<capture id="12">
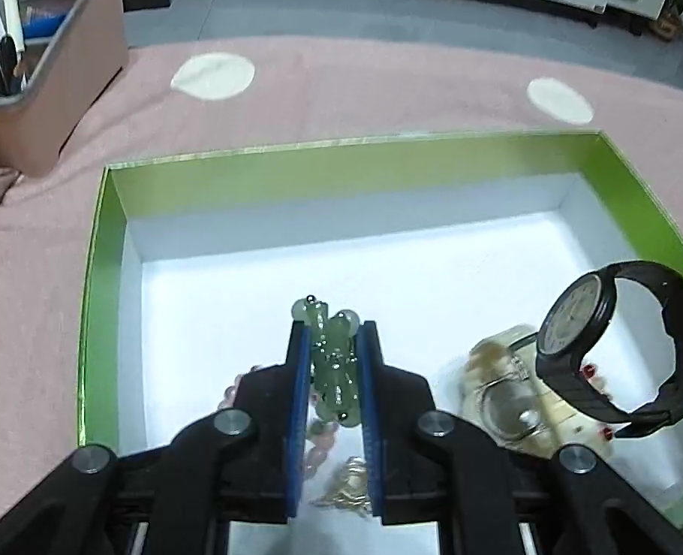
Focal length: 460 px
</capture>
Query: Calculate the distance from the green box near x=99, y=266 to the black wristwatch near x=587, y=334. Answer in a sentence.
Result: That's roughly 16.7 cm.
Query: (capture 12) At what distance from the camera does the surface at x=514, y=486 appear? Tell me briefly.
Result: Approximately 6.9 cm.
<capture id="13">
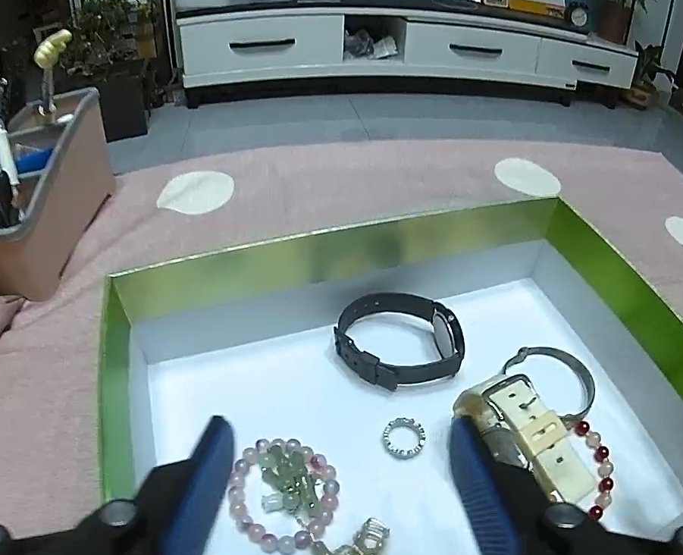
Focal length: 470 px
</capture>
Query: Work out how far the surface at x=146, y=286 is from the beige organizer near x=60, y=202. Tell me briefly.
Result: Somewhere around 16.2 cm.
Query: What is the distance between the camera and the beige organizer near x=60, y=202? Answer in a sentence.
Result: Its depth is about 30.9 cm.
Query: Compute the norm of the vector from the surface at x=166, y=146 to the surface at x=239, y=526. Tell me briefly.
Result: Around 145.6 cm, point to point.
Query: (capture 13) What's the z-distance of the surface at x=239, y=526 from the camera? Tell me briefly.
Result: Somewhere near 18.9 cm.
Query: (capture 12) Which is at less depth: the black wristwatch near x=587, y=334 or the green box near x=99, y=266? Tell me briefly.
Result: Closer: the black wristwatch
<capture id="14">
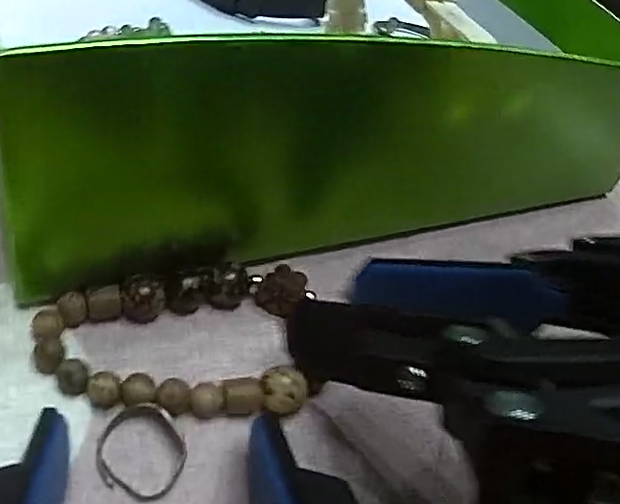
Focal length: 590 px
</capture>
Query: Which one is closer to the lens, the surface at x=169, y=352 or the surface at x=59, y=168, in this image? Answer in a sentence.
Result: The nearer one is the surface at x=59, y=168.
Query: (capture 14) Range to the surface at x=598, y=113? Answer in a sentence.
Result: The depth is 20.1 cm.
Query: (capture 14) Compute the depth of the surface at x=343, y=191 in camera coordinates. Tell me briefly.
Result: About 16.2 cm from the camera.
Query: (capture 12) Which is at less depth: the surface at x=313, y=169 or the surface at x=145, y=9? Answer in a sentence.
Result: The surface at x=313, y=169 is in front.
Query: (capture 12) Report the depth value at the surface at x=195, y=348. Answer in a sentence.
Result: The depth is 21.3 cm.
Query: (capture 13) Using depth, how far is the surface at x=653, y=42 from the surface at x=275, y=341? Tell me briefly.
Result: Around 280.5 cm.
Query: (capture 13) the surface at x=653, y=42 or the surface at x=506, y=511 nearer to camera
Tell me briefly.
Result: the surface at x=506, y=511
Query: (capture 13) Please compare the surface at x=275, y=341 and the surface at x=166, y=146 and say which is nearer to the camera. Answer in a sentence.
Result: The surface at x=275, y=341 is nearer.
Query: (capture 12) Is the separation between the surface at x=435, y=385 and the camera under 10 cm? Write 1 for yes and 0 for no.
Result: 0
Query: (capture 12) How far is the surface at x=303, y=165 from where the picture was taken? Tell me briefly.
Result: Approximately 20.5 cm.
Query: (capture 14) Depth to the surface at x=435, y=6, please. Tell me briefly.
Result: Around 20.7 cm.
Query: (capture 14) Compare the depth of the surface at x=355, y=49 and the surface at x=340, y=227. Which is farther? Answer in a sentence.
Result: The surface at x=340, y=227 is more distant.
